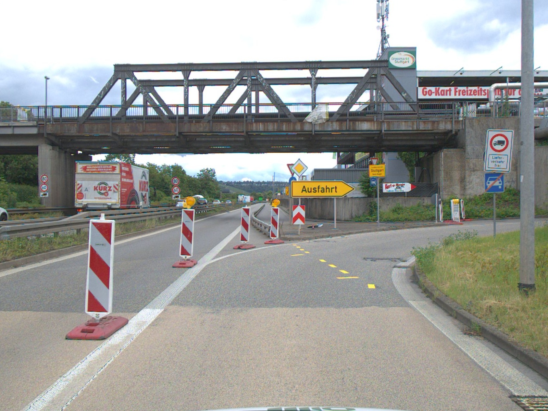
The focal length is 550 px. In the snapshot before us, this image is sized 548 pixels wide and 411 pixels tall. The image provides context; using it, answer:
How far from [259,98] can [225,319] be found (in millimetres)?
42662

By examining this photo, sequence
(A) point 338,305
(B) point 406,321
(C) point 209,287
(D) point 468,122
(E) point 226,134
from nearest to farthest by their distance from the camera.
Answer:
(B) point 406,321 < (A) point 338,305 < (C) point 209,287 < (D) point 468,122 < (E) point 226,134

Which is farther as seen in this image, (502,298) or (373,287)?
(373,287)

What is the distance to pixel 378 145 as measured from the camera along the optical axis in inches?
1660

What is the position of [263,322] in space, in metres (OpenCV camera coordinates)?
(-0.14, 1.44, 7.16)

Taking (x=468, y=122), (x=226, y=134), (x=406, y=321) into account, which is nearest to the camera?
(x=406, y=321)

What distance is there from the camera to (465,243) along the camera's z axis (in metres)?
16.9

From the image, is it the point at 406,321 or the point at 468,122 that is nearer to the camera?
the point at 406,321

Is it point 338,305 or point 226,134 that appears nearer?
point 338,305

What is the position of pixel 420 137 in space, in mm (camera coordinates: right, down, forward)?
(11753, -5224, 44049)

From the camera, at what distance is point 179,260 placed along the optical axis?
14.0 metres

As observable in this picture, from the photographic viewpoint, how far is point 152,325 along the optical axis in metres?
6.89

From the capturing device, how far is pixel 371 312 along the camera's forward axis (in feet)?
25.3

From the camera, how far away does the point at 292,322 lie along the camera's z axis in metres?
7.07

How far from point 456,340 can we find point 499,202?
33155 mm

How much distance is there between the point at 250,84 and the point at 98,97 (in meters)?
12.1

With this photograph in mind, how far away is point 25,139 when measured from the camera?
4288cm

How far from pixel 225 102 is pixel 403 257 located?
29826 millimetres

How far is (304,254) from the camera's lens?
15970 mm

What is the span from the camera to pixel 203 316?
746 centimetres

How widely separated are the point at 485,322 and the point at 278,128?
34.5m

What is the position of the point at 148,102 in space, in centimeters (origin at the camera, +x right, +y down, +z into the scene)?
(-991, -774, 4364)

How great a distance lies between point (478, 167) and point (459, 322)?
112 ft
